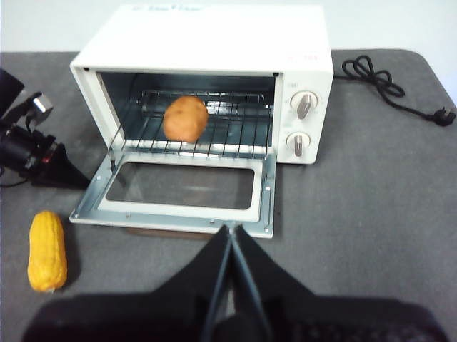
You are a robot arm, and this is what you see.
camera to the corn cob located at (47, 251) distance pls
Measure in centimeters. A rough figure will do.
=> Roughly 43 centimeters
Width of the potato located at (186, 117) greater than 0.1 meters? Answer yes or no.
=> No
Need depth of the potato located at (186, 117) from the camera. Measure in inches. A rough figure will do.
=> Roughly 19 inches
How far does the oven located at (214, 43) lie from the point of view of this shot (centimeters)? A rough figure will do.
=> Roughly 47 centimeters
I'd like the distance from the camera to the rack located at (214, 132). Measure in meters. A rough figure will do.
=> Roughly 0.60 meters
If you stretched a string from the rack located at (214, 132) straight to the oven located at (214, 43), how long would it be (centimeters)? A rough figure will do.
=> Roughly 18 centimeters
